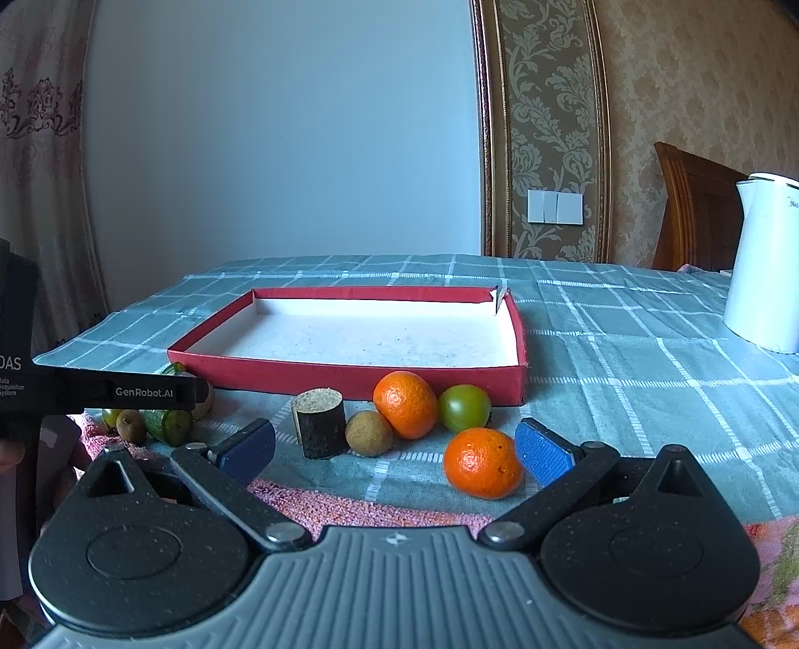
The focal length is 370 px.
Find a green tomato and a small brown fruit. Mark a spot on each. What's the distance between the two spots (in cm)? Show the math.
Green tomato: at (464, 406), depth ≈ 23.3 cm
Small brown fruit: at (370, 436), depth ≈ 22.0 cm
Gap across the image ≈ 6.1 cm
Depth gap = 23.3 − 22.0 = 1.3 cm
Distance = √(gap across the image² + depth gap²) = √(6.1² + 1.3²) = 6.2 cm
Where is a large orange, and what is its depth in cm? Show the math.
Position in the image: (403, 397)
Edges: (385, 376), (429, 430)
Size in pixels = √((429 − 385)² + (430 − 376)²) = 70 px
Actual size ≈ 4.4 cm
Depth = focal length × actual size / size in pixels = 370 × 4.4 / 70 = 23.3 cm
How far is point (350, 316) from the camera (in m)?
0.440
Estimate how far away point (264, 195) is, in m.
0.936
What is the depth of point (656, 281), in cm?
58.7
